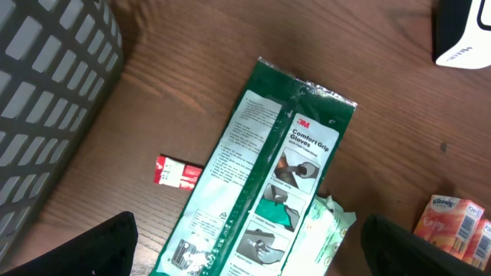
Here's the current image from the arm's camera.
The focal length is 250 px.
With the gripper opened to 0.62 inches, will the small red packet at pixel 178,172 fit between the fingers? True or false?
false

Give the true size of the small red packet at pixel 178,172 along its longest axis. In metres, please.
0.053 metres

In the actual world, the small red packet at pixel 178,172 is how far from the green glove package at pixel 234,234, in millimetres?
99 millimetres

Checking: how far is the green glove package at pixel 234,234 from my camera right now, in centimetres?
28.4 centimetres

